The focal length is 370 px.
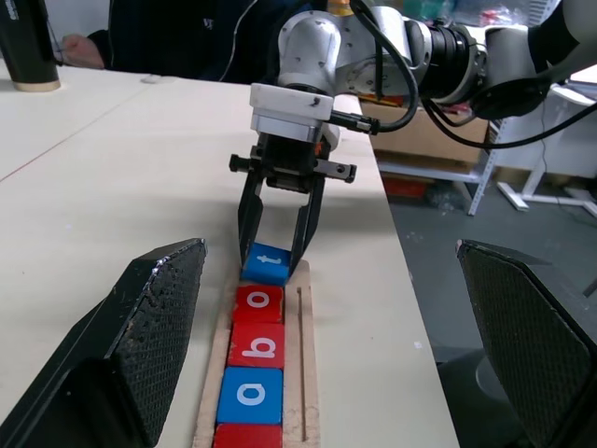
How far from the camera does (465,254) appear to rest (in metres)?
0.101

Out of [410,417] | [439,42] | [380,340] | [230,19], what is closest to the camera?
[410,417]

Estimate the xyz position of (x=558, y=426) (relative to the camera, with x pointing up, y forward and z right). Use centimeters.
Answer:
(-3.5, 6.4, 4.6)

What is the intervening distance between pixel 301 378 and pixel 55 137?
1.409 feet

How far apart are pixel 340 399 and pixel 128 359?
16.7 centimetres

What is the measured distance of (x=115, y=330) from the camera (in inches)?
2.38

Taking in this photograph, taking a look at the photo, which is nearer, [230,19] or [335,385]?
[335,385]

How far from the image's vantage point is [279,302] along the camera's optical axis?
244 millimetres

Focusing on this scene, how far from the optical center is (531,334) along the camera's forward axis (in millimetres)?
71

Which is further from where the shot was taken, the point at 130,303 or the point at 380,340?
the point at 380,340

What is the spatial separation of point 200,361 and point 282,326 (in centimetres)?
5.2

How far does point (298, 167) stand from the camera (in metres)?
0.265

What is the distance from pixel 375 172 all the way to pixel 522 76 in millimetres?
201

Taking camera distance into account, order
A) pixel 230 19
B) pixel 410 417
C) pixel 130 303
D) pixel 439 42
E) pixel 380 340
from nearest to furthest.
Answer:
1. pixel 130 303
2. pixel 410 417
3. pixel 380 340
4. pixel 439 42
5. pixel 230 19

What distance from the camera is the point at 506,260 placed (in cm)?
8.1

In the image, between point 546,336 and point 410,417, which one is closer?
point 546,336

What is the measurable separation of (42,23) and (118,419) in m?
0.699

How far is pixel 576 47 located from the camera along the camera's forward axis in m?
0.273

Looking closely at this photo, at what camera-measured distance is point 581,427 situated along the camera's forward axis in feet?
0.199

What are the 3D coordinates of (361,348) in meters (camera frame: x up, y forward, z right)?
(-0.079, 0.233, 0.041)

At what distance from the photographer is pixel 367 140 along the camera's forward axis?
561 millimetres

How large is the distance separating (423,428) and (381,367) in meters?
0.040

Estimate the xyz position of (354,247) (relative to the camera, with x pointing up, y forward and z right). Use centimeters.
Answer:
(-2.0, 32.3, 4.9)
